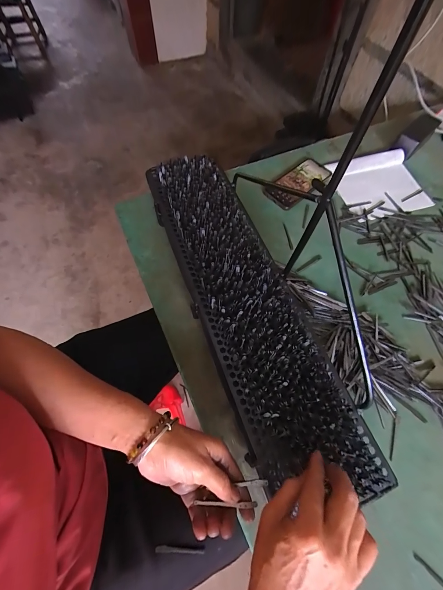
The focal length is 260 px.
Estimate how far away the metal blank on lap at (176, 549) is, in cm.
34.4
